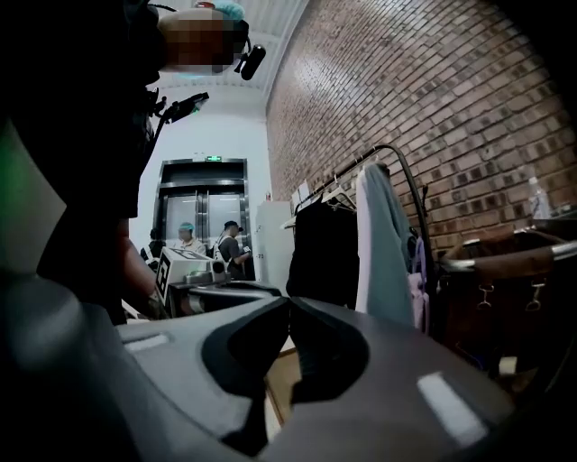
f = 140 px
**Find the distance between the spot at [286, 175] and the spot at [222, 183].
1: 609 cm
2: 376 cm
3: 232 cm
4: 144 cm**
4

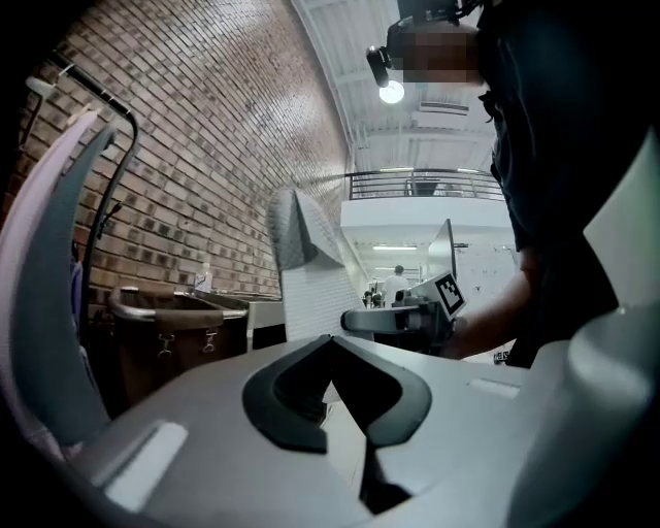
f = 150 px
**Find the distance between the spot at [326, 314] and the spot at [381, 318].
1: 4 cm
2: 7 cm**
2

